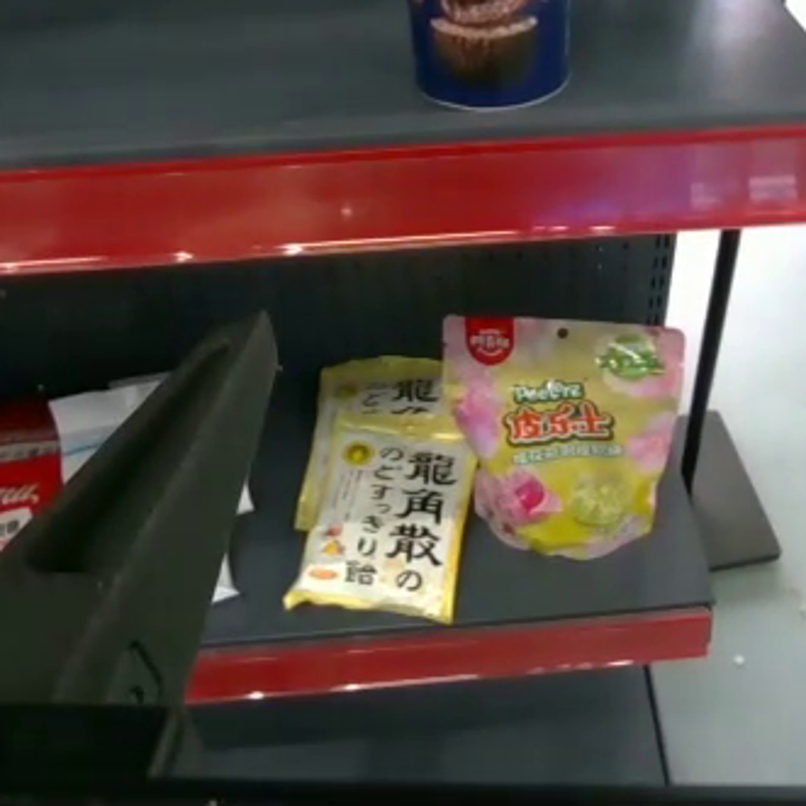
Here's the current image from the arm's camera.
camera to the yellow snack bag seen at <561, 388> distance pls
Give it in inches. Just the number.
22.9
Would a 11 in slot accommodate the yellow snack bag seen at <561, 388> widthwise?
yes
